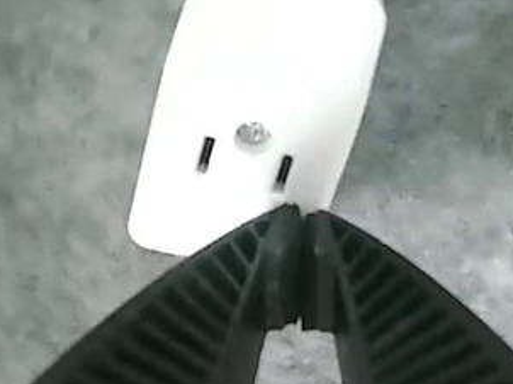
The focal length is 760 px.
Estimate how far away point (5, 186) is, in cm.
13.9
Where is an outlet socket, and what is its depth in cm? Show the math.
Location: (252, 97)
Edge pixels: (166, 63), (363, 114)
Span in pixels = sqrt((363 - 166)**2 + (114 - 63)**2) = 203 px
True span ~ 3.0 cm
Distance from the camera = focal length * true span / span in pixels = 760 * 3.0 / 203 = 11.2 cm
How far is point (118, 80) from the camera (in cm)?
13.0
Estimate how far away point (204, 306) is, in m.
0.100
